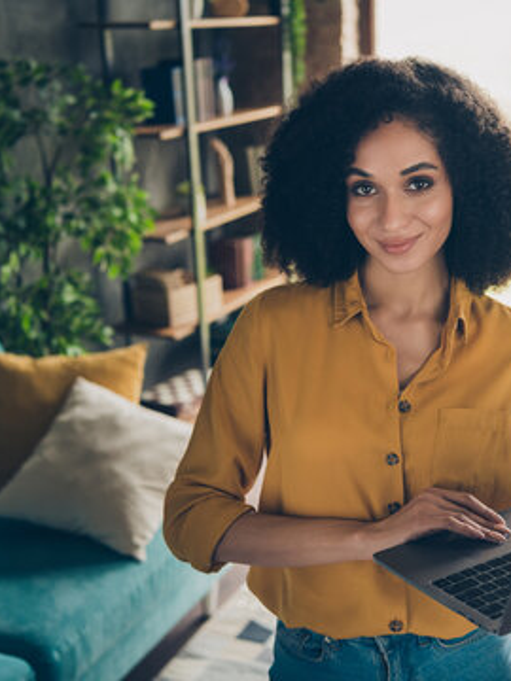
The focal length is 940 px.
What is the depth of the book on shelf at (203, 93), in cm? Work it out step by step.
Endpoints: (203, 57), (206, 120)
Actual size ≈ 27.1 cm
Apparent size = √((206 − 203)² + (120 − 57)²) = 63 px
Distance from the camera = focal length × actual size ÷ apparent size = 940 × 27.1 ÷ 63 = 404.3 cm
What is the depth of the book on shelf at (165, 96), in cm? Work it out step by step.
Endpoints: (160, 60), (165, 123)
Actual size ≈ 25.2 cm
Apparent size = √((165 − 160)² + (123 − 60)²) = 63 px
Distance from the camera = focal length × actual size ÷ apparent size = 940 × 25.2 ÷ 63 = 376.0 cm
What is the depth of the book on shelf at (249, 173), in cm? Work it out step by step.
Endpoints: (252, 144), (251, 195)
Actual size ≈ 24.8 cm
Apparent size = √((252 − 251)² + (195 − 144)²) = 51 px
Distance from the camera = focal length × actual size ÷ apparent size = 940 × 24.8 ÷ 51 = 457.1 cm
